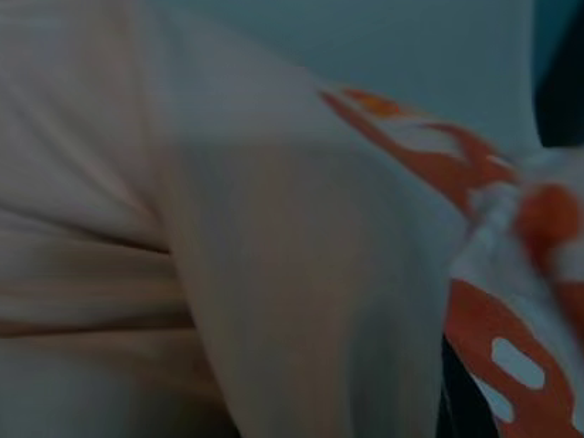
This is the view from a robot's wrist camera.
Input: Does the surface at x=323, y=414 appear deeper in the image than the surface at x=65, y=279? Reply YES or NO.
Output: NO
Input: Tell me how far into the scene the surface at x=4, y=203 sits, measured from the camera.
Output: Roughly 10.6 cm
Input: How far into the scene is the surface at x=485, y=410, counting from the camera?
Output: Roughly 6.4 cm
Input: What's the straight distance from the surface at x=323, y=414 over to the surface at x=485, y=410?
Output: Roughly 1.8 cm
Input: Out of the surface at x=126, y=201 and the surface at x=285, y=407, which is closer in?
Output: The surface at x=285, y=407
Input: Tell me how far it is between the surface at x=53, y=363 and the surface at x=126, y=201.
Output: Roughly 3.0 cm
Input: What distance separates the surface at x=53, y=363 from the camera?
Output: Roughly 8.1 cm
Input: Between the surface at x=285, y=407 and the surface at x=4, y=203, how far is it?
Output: Roughly 7.1 cm
